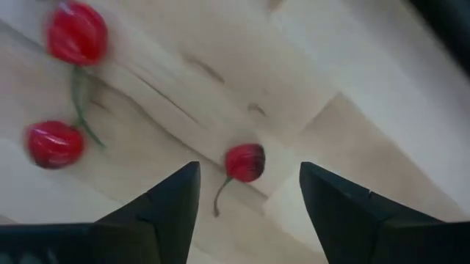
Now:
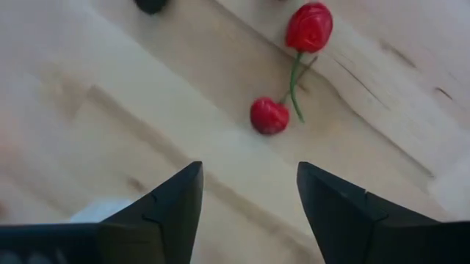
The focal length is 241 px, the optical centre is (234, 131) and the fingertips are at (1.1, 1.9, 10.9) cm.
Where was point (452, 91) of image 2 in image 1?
[266, 107]
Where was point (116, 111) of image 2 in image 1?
out of view
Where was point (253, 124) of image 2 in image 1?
[34, 155]
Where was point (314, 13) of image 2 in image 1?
[72, 16]
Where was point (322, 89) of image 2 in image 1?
[125, 107]
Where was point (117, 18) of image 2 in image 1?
out of view
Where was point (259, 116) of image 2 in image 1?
[40, 144]
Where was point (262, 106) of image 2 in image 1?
[44, 132]
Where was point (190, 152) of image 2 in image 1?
out of view
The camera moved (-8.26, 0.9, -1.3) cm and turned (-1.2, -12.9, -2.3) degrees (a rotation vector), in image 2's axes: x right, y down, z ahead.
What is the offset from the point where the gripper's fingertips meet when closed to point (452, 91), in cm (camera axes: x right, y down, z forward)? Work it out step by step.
In image 1: (266, 107)
Lens distortion: small
Corrected for the turn = (266, 107) rotated by (1.2, 12.9, 2.3) degrees = (325, 103)
Shift in x = 325 - 452 = -127 px
Pixels from centre = 325 - 234 = 91 px
Depth = (focal length * move right - pixels from centre * move ahead) / shift = (241 * (-8.26) - 91 * (-1.3)) / (-127) = (-1990.66 - (-118.3)) / (-127) = -1872.36 / (-127) = 14.7 cm
Right of the camera ≈ 13.5 cm
Down from the camera ≈ -2.5 cm
Offset = (right, down, depth) - fingertips = (13.5, -2.5, 14.7) - (1.1, 1.9, 10.9) = (12.4, -4.4, 3.8) cm
Is that point where the fingertips would close? no
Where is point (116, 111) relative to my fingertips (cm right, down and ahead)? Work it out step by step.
In image 1: out of view, so can't triangulate
Depth ≈ 17.3 cm
Right of the camera = (x - centre x) * depth / focal length = (116 - 234) * 17.3 / 241 = -8.5 cm
Down from the camera = (y - centre y) * depth / focal length = (111 - 131) * 17.3 / 241 = -1.4 cm
Offset = (right, down, depth) - fingertips = (-8.5, -1.4, 17.3) - (1.1, 1.9, 10.9) = (-9.6, -3.3, 6.4) cm
Is that point where the fingertips would close? no
